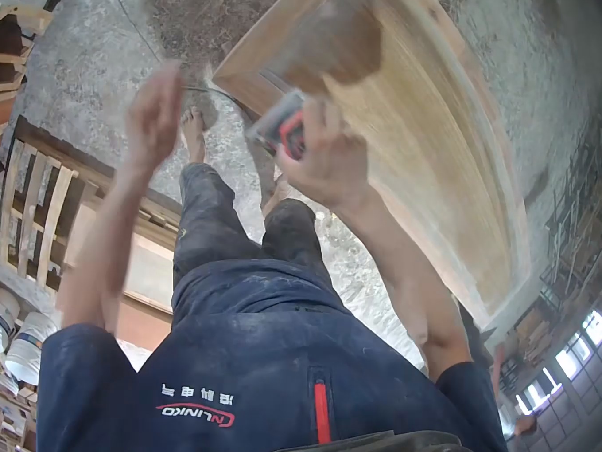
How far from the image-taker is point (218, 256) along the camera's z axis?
1.664 ft

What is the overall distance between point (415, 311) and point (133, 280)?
3.968 ft

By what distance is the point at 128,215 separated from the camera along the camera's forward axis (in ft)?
0.935

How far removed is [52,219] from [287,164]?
3.912ft

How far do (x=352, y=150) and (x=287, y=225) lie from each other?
1.460ft

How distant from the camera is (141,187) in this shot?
0.957 ft

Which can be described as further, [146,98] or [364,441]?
[146,98]

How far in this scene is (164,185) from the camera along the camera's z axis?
1.094 meters

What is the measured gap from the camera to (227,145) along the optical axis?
3.586 ft

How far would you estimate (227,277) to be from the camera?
452mm

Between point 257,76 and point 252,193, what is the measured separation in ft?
2.816

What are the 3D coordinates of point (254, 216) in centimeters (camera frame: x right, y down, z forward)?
(-22.2, -4.6, 128.9)

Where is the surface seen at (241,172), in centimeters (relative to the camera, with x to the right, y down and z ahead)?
(-25.9, -23.9, 117.0)

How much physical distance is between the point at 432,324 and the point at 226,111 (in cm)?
102.7

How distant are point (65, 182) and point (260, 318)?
1.118m

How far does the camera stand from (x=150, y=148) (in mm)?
285

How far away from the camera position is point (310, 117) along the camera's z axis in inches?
12.18

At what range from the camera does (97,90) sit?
0.782 metres

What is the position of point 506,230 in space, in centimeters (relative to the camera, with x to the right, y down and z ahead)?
(78.1, 0.8, 81.5)
